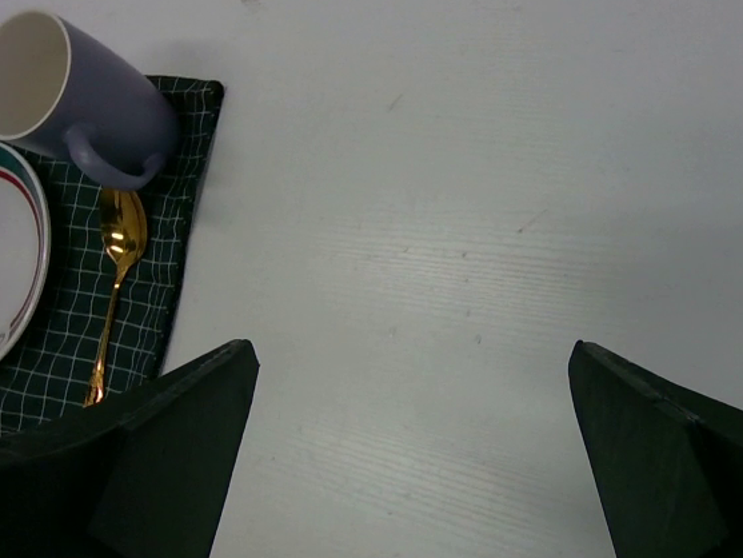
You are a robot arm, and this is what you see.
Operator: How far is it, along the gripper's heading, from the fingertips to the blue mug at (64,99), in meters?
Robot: 0.183 m
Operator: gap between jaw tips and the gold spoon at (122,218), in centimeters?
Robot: 30.7 cm
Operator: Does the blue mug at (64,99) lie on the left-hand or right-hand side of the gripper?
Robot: Left
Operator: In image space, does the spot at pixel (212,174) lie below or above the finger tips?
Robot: Above
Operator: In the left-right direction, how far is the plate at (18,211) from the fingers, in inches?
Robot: 12.5 in to the left
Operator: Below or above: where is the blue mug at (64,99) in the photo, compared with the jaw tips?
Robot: Above
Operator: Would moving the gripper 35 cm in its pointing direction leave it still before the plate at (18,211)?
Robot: Nope
